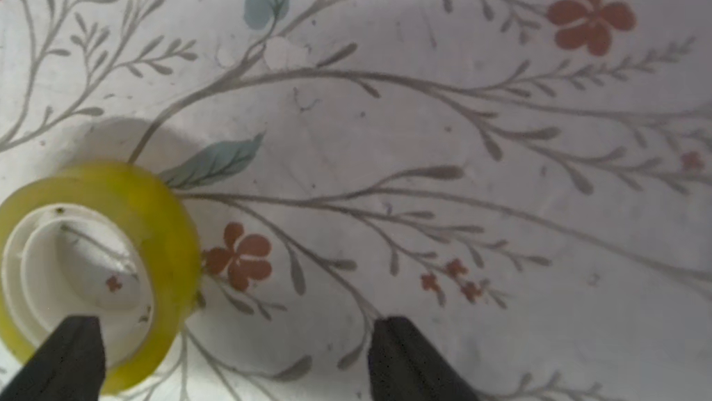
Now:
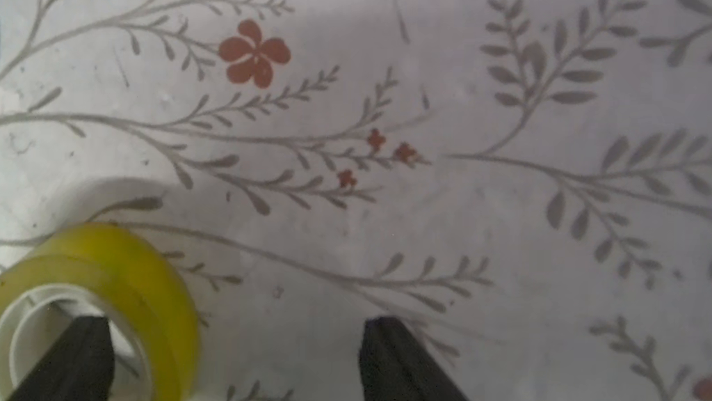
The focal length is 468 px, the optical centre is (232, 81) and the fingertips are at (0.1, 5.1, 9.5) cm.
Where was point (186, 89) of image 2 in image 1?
[504, 53]
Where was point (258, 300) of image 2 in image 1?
[568, 285]
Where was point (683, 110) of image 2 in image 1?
out of view
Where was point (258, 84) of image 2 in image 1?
[592, 52]
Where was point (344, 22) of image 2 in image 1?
out of view
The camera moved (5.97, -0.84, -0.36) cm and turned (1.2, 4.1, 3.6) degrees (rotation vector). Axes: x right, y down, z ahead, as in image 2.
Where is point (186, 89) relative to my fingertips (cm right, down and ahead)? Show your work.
In image 1: (504, 53)
Lens distortion: small
With the camera's turn undone = (504, 53) rotated by (-1.2, -4.1, -3.6) degrees = (459, 48)
Disparity in x = 459 − 186 = 273 px
Pixels from centre = 459 − 232 = 227 px
Depth = (focal length × move right − pixels from centre × move ahead) / disparity = (468 × 5.97 − 227 × (-0.36)) / 273 = (2793.96 − (-81.72)) / 273 = 2875.68 / 273 = 10.5 cm
Right of the camera = (x − centre x) × depth / focal length = (186 − 232) × 10.5 / 468 = -1.0 cm
Down from the camera = (y − centre y) × depth / focal length = (89 − 81) × 10.5 / 468 = 0.2 cm
Offset = (right, down, depth) − fingertips = (-1.0, 0.2, 10.5) − (0.1, 5.1, 9.5) = (-1.1, -4.9, 1.0) cm
Between the fingers? no
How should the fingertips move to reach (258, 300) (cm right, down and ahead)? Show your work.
In image 1: (568, 285)
Lens distortion: small
With the camera's turn undone = (568, 285) rotated by (-1.2, -4.1, -3.6) degrees = (534, 267)
Disparity in x = 534 − 258 = 276 px
Pixels from centre = 534 − 232 = 302 px
Depth = (focal length × move right − pixels from centre × move ahead) / disparity = (468 × 5.97 − 302 × (-0.36)) / 276 = (2793.96 − (-108.72)) / 276 = 2902.68 / 276 = 10.5 cm
Right of the camera ≈ 0.6 cm
Down from the camera ≈ 4.6 cm
Offset = (right, down, depth) − fingertips = (0.6, 4.6, 10.5) − (0.1, 5.1, 9.5) = (0.5, -0.5, 1.0) cm
Between the fingers? maybe
